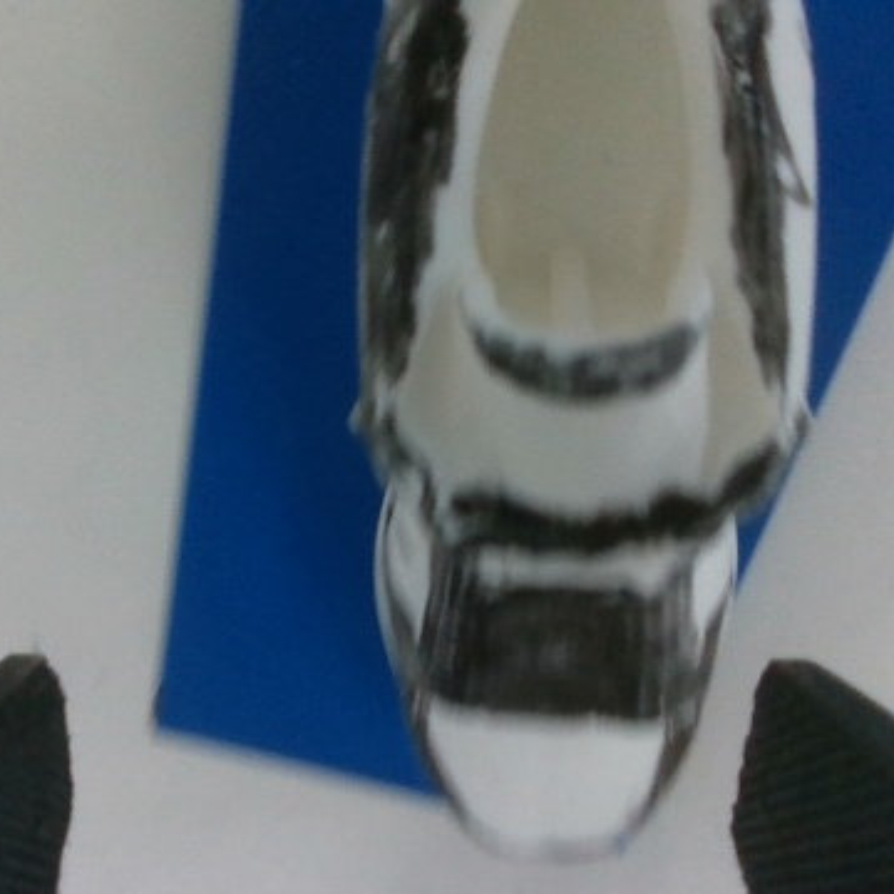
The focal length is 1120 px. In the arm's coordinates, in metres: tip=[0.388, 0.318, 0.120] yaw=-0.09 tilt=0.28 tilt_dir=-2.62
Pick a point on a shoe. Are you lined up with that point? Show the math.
Shoe: at (577, 423)
Spot straight below the gripper: (467, 505)
Offset right in the image ≈ 0.014 m
Offset up in the image ≈ 0.015 m
Image right, in the arm's axes = (cos(yaw), sin(yaw)) = (cos(-0.09), sin(-0.09)) = (0.996, -0.090)
Image up, in the arm's axes = (-sin(yaw), cos(yaw)) = (0.090, 0.996)
Move = offset right · image right + offset up · image up = 0.014 · (0.996, -0.090) + 0.015 · (0.090, 0.996) = (0.015, 0.014) m
Goal = tip + move = (0.388, 0.318) + (0.015, 0.014) = (0.403, 0.332) m
Length of the move = √(0.015² + 0.014²) = 0.021 m
Lined up (within 0.02 m)? 0.021 ≥ 0.02, so no
